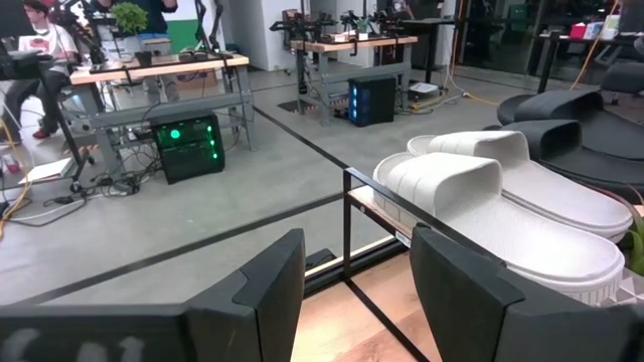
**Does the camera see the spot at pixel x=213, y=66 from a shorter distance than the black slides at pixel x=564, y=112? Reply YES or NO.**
NO.

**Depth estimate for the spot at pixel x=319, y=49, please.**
3.41 m.

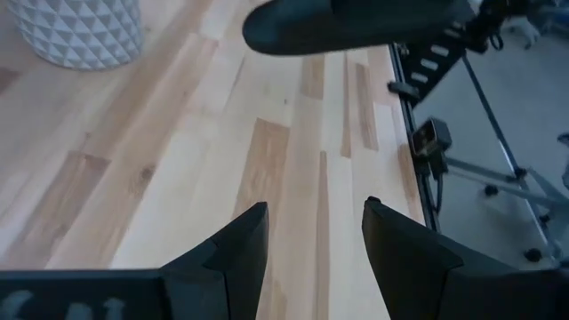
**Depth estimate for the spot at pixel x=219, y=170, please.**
0.32 m.

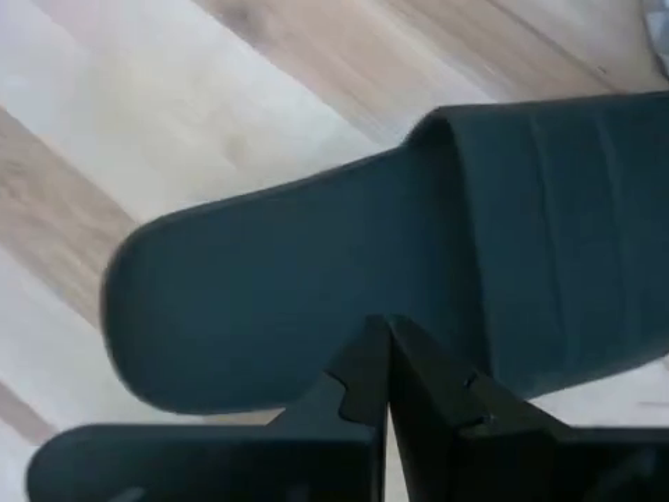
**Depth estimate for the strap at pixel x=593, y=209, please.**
0.12 m.

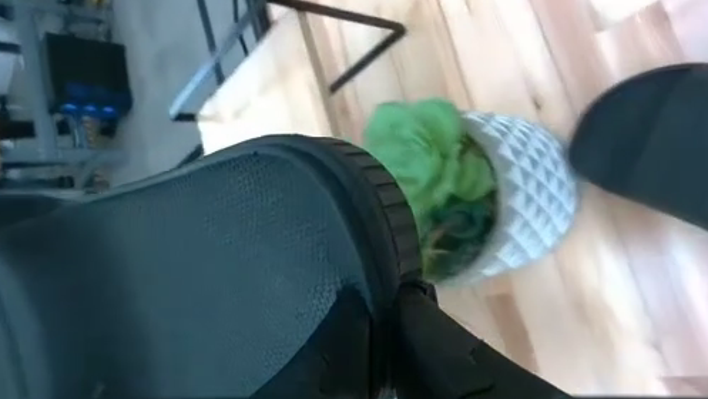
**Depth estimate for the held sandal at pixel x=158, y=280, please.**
0.14 m.

